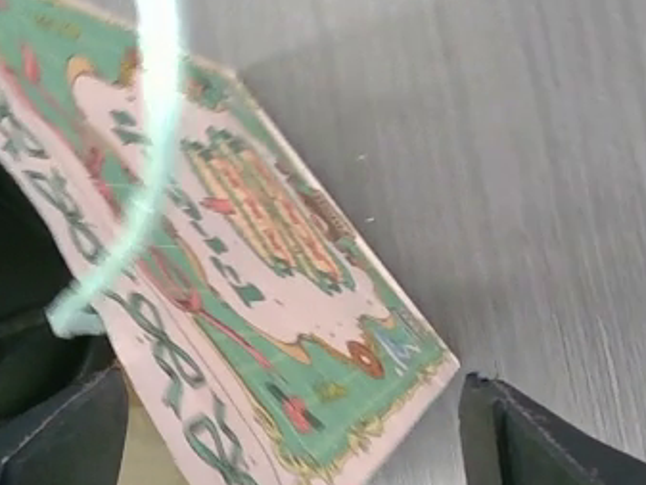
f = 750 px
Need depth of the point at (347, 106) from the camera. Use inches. 16.7 in
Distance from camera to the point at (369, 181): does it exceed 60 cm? no
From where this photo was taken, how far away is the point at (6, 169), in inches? 6.2 in
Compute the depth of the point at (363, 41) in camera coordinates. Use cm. 42.3 cm
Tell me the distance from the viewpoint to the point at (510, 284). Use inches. 15.7 in
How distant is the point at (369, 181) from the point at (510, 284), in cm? 9.5 cm
